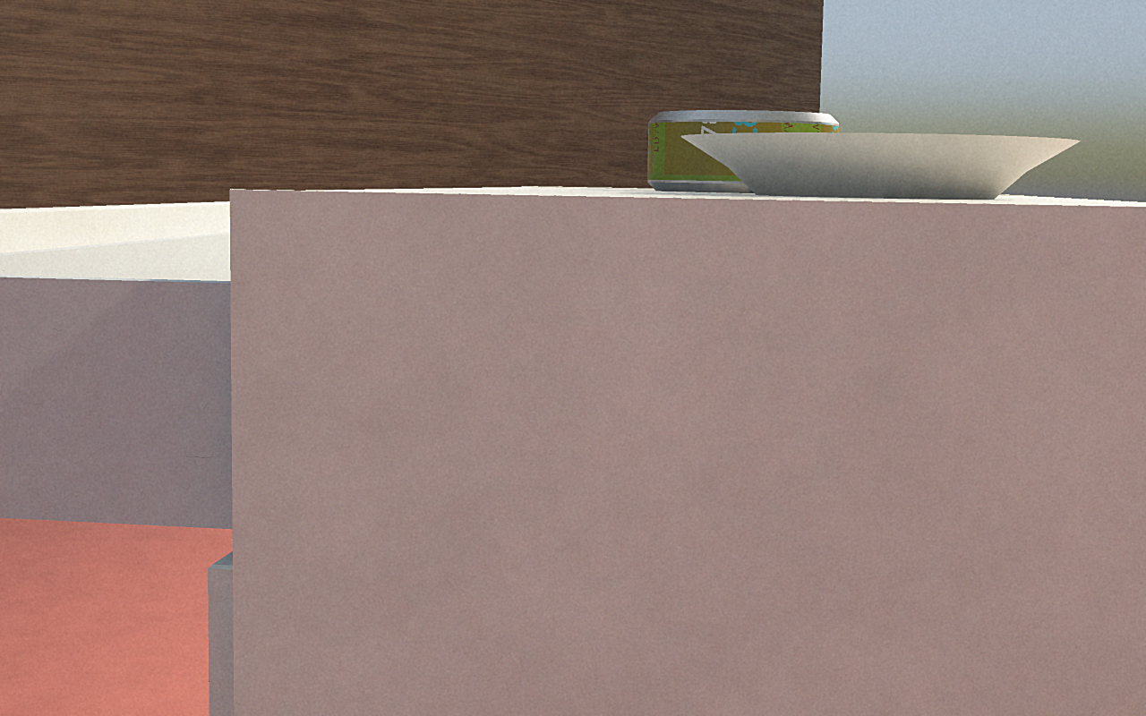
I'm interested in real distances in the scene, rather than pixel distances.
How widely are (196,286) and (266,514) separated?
0.07 m

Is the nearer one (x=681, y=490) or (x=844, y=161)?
(x=681, y=490)

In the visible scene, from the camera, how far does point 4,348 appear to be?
0.43 m

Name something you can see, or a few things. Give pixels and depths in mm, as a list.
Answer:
- plate (878, 163): 507 mm

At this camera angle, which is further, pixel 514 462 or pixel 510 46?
pixel 510 46

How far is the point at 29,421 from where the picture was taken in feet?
1.40

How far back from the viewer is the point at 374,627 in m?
0.41

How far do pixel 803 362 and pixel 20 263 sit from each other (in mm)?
301

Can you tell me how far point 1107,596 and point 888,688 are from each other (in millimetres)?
58

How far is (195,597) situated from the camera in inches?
68.28

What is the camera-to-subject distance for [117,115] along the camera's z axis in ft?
12.72

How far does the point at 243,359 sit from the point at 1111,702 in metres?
0.24

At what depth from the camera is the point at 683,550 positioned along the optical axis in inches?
15.46

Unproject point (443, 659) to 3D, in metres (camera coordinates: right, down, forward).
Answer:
(-0.034, 0.079, 0.405)

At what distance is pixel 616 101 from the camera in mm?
5236

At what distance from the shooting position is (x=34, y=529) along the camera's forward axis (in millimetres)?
2049

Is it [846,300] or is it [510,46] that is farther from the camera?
[510,46]

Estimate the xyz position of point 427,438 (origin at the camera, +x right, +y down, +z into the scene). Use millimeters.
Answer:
(-38, 21, 399)
